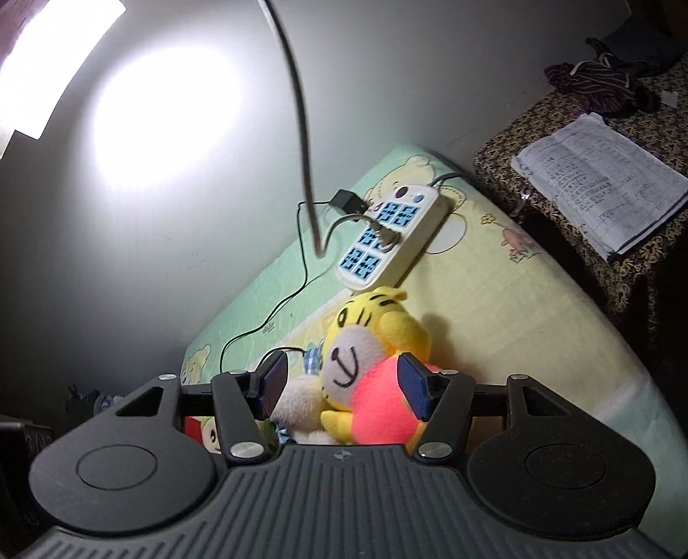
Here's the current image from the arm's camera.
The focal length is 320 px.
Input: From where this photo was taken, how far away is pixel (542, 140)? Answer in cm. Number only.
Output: 47.0
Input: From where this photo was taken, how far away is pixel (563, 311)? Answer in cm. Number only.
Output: 22.0
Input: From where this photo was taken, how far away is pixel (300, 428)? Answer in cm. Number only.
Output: 28.4
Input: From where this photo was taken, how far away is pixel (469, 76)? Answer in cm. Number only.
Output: 51.9
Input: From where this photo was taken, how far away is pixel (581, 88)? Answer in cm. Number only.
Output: 43.9
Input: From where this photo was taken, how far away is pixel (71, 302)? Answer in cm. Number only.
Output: 65.6
